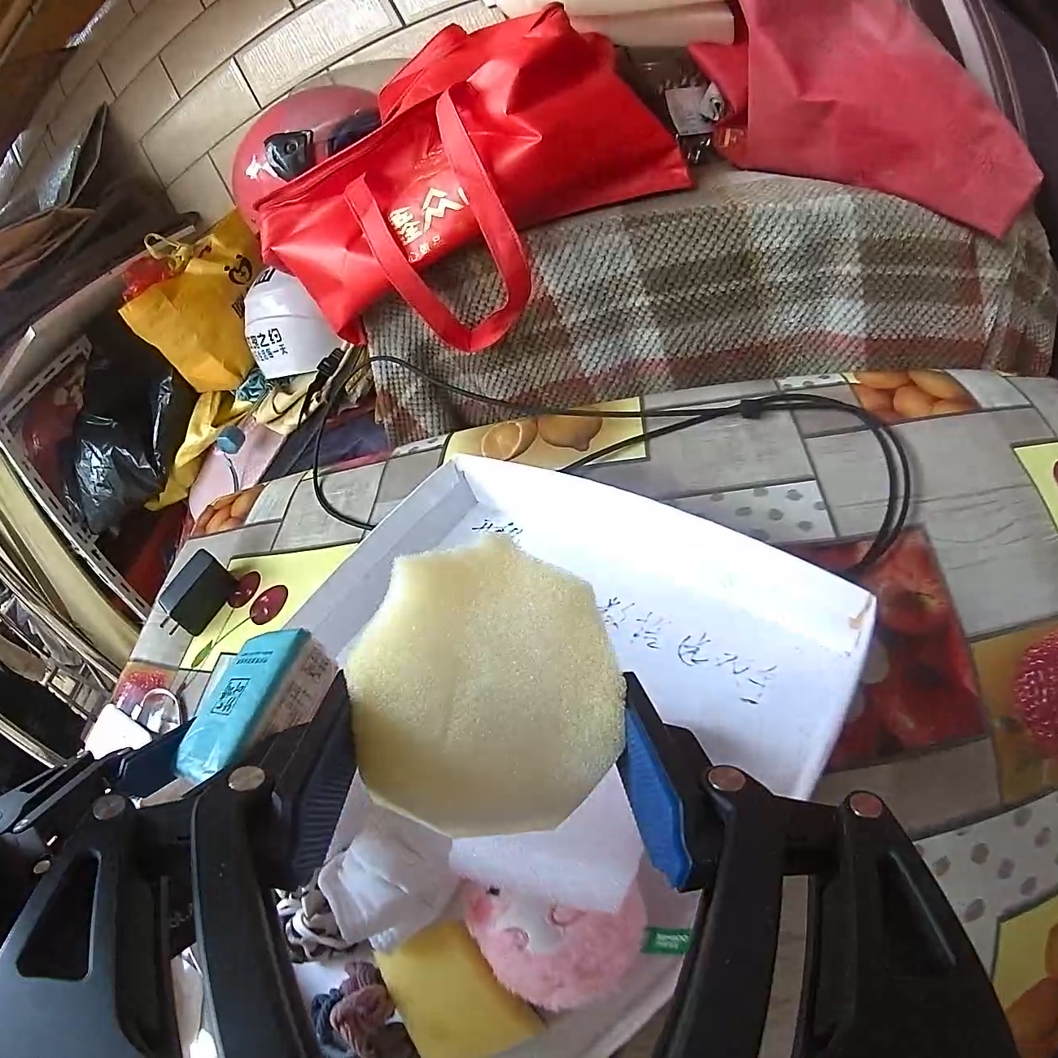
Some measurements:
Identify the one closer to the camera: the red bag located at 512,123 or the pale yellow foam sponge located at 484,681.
the pale yellow foam sponge
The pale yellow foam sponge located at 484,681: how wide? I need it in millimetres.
60 millimeters
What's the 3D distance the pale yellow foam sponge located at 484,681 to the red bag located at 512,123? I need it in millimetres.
387 millimeters
